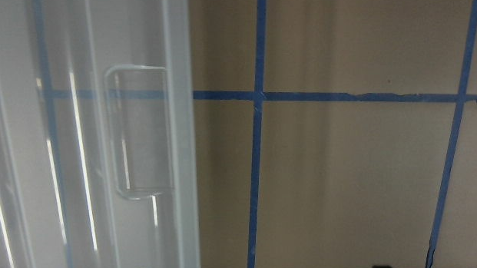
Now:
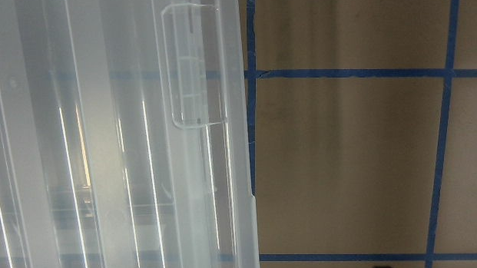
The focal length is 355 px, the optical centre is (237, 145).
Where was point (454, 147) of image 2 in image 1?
[268, 171]
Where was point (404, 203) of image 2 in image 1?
[222, 224]
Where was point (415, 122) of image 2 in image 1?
[227, 145]
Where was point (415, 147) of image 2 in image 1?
[228, 170]
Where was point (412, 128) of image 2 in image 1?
[223, 151]
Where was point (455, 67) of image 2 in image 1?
[264, 89]
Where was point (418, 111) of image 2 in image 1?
[228, 134]
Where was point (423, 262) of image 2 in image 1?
out of view
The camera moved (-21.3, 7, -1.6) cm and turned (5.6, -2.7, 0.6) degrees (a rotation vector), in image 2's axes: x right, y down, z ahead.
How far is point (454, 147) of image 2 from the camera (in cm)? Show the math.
Same point in image 1: (268, 171)
Lens distortion: small
With the camera's turn undone = (268, 171) rotated by (-5.6, 2.7, -0.6) degrees = (286, 206)
Disparity in x = 286 - 454 = -168 px
Pixels from centre = 286 - 237 = 49 px
Depth = (focal length × move right - pixels from centre × move ahead) / disparity = (355 × (-21.3) - 49 × (-1.6)) / (-168) = (-7561.5 - (-78.4)) / (-168) = -7483.1 / (-168) = 44.5 cm
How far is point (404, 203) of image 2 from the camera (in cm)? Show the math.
Same point in image 1: (222, 224)
Lens distortion: small
With the camera's turn undone = (222, 224) rotated by (-5.6, 2.7, -0.6) degrees = (240, 261)
Disparity in x = 240 - 404 = -164 px
Pixels from centre = 240 - 237 = 3 px
Depth = (focal length × move right - pixels from centre × move ahead) / disparity = (355 × (-21.3) - 3 × (-1.6)) / (-164) = (-7561.5 - (-4.8)) / (-164) = -7556.7 / (-164) = 46.1 cm
